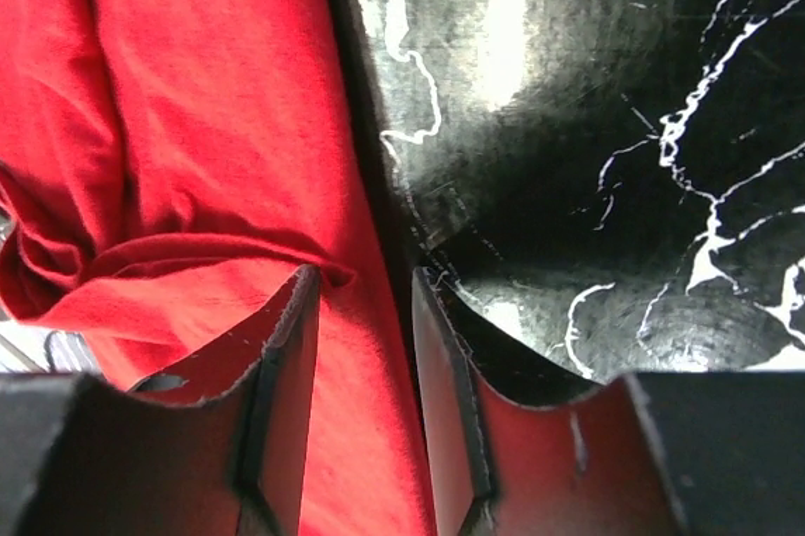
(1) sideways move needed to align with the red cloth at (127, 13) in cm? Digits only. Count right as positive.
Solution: -7.0
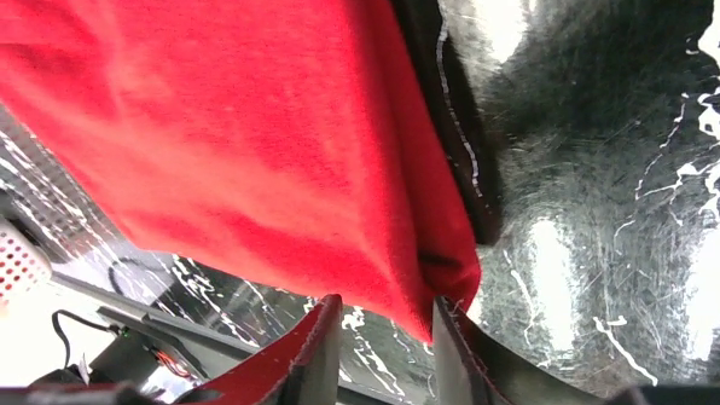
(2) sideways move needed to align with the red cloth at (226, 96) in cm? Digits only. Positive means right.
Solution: -5.2
